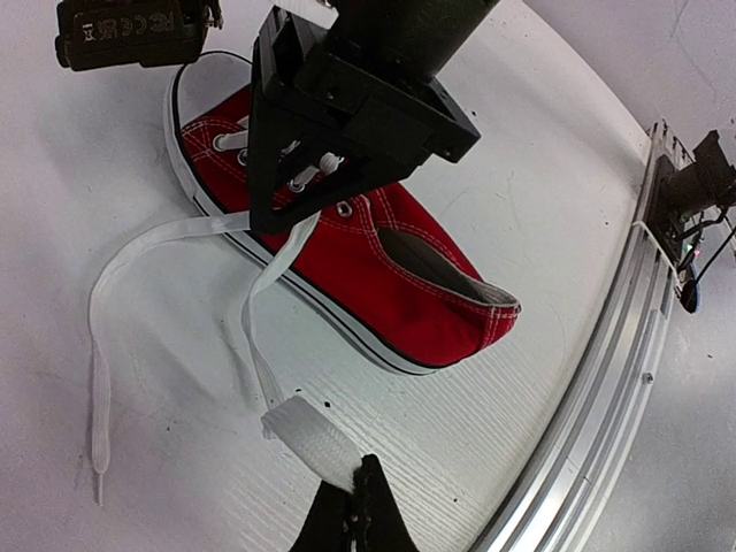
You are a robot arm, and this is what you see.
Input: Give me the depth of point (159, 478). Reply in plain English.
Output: Depth: 166 millimeters.
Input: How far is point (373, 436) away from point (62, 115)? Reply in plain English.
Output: My estimate is 296 millimeters.
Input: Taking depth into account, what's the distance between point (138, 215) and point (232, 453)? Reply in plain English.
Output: About 146 millimeters, straight-line.
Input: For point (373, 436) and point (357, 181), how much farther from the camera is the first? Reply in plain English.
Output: Roughly 59 millimeters farther from the camera.
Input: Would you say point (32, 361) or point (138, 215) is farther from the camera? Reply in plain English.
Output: My answer is point (138, 215).
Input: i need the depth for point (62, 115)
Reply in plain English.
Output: The camera is 205 millimeters from point (62, 115).
